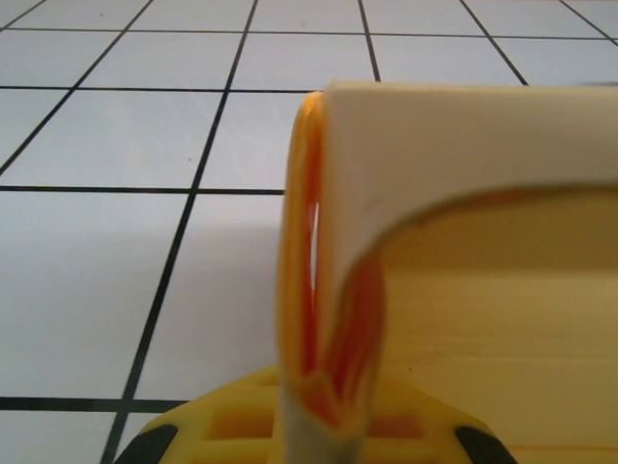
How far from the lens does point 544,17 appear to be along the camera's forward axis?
0.361 metres

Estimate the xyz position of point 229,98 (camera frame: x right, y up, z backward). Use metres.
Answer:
(-0.050, 0.083, -0.253)

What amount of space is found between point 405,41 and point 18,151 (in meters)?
0.276

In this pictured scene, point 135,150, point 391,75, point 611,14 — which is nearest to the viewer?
point 135,150

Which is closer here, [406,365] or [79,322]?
[406,365]

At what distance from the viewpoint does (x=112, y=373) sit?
129 millimetres

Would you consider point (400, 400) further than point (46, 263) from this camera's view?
No

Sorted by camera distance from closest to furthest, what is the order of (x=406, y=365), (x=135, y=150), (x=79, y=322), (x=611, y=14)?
(x=406, y=365)
(x=79, y=322)
(x=135, y=150)
(x=611, y=14)

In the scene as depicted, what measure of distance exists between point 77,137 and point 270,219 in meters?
0.128

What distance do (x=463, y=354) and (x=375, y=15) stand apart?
35.0 centimetres

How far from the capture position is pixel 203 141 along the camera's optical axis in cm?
22.0

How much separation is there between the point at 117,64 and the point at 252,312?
23.5 cm

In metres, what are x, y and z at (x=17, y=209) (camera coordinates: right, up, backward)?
(-0.132, 0.010, -0.182)

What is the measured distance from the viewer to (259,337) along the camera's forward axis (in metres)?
0.138

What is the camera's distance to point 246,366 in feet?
0.430

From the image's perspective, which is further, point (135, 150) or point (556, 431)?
point (135, 150)

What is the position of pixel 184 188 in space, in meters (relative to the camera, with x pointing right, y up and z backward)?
(-0.059, 0.021, -0.193)

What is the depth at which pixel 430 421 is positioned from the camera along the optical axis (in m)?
0.065

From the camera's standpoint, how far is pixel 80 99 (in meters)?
0.251

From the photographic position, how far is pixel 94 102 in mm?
248

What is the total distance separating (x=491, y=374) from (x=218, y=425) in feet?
0.191

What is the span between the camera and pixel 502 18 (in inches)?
14.10
